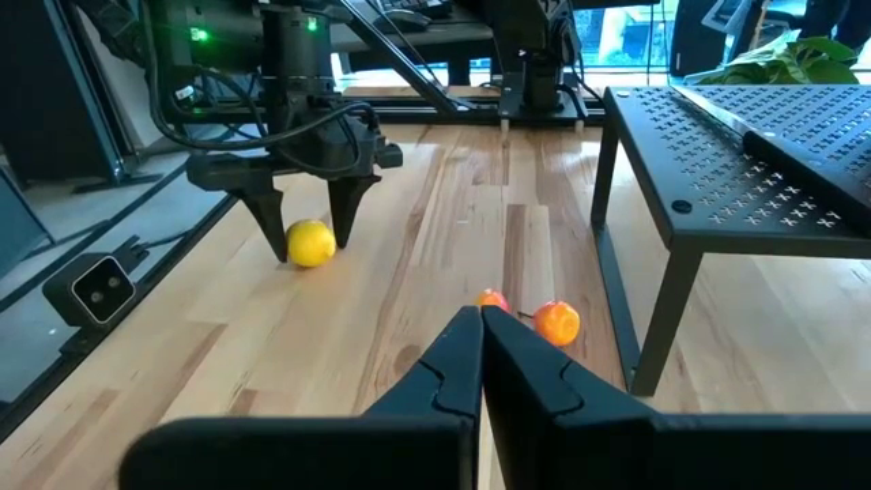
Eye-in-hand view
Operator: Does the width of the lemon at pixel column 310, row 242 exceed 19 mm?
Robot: Yes.
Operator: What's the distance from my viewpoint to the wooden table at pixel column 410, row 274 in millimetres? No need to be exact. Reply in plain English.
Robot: Maybe 399 mm.
